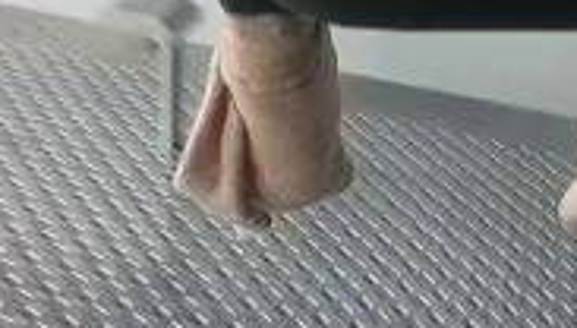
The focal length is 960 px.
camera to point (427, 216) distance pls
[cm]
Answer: Maybe 61.0 centimetres.
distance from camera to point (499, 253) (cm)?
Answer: Its depth is about 58.0 centimetres.
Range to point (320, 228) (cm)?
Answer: Roughly 58.6 centimetres from the viewpoint.
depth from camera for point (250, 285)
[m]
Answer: Looks like 0.538 metres.
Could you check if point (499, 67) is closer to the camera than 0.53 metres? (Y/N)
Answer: N
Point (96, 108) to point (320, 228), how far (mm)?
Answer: They're about 193 millimetres apart.
